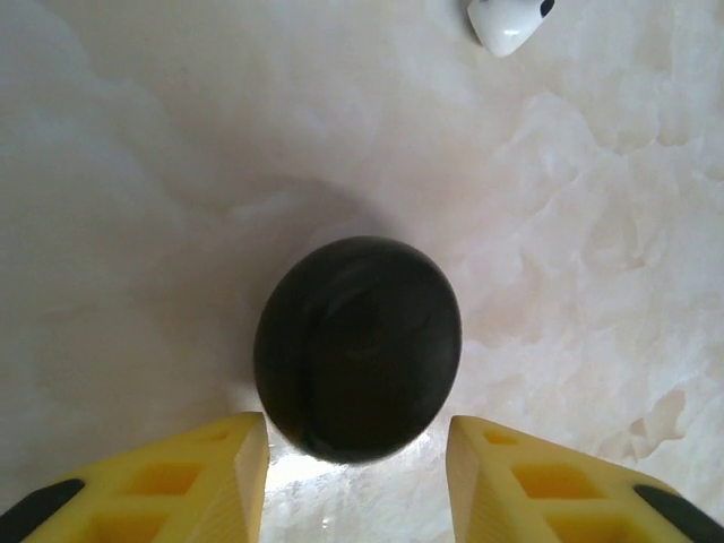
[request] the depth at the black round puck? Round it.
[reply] Roughly 0.08m from the viewpoint.
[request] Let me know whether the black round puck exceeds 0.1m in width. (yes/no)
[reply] No
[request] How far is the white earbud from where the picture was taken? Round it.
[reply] 0.11m or so.
